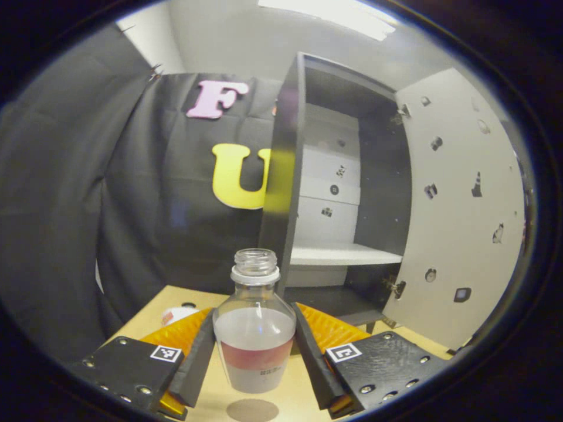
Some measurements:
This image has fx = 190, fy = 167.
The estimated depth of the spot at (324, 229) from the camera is 71.0 centimeters.
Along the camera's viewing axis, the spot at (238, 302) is 10.3 centimeters out.
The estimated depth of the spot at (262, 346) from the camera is 8.8 centimeters.
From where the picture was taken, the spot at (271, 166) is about 62.9 centimeters away.
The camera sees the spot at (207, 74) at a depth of 82.6 centimeters.
